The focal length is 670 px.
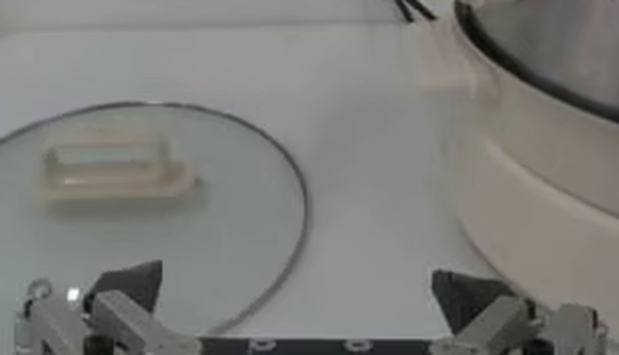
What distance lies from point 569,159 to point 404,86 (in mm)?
299

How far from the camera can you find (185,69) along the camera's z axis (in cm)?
64.1

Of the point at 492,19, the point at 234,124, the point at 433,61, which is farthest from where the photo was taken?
the point at 234,124

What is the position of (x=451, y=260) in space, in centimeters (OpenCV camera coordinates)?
(9.1, 5.3, 44.7)

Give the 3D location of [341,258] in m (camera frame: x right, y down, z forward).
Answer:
(0.020, 0.052, 0.446)

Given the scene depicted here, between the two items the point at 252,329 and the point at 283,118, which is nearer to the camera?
the point at 252,329

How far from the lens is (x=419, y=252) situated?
453mm

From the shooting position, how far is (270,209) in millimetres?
477

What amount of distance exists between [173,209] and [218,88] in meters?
0.176

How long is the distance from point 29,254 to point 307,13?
0.409 meters

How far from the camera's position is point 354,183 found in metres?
0.509

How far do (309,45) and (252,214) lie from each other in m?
0.273

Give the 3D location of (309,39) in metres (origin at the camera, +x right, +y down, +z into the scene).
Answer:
(-0.001, -0.146, 0.697)

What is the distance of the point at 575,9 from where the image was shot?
295 millimetres

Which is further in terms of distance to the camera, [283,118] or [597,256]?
[283,118]

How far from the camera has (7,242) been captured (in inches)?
17.43

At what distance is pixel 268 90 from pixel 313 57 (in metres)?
0.075

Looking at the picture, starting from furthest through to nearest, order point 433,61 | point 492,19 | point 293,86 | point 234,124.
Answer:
1. point 293,86
2. point 234,124
3. point 433,61
4. point 492,19

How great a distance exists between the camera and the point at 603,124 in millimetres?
306

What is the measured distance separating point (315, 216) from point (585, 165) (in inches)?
7.80

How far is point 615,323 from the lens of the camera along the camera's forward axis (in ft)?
1.199

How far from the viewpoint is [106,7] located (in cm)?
70.1

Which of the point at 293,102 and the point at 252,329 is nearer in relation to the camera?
the point at 252,329
